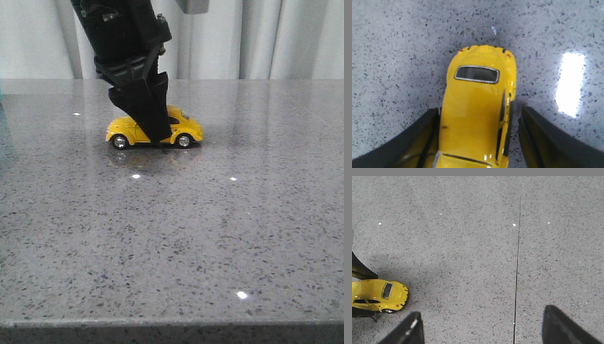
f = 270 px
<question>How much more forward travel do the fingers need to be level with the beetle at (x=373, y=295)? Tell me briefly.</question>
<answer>About 24.9 cm.</answer>
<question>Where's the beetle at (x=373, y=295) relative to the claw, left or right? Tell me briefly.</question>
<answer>Left, that's it.</answer>
